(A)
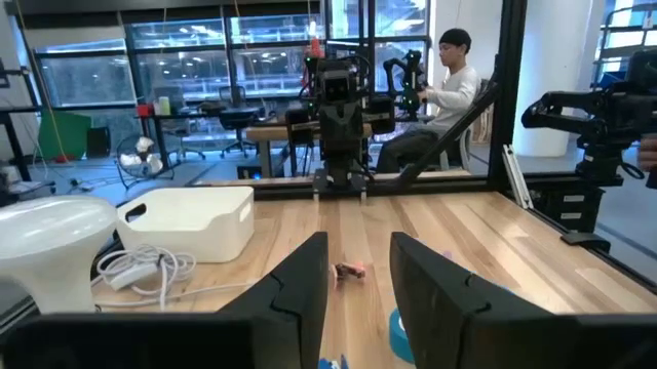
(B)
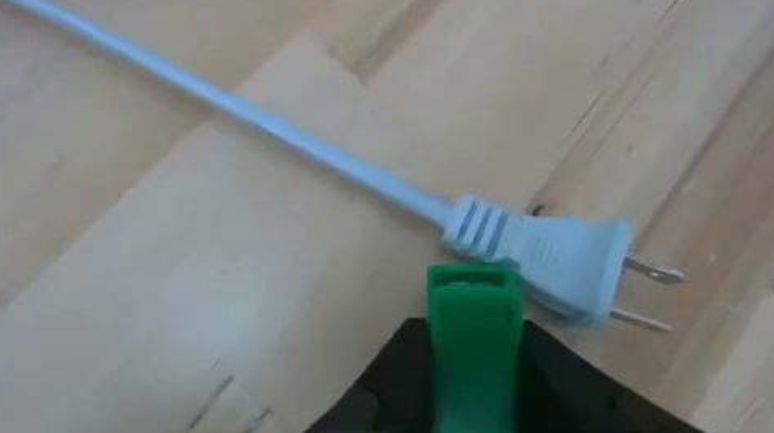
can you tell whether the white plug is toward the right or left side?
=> right
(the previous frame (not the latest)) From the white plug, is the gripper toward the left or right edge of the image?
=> right
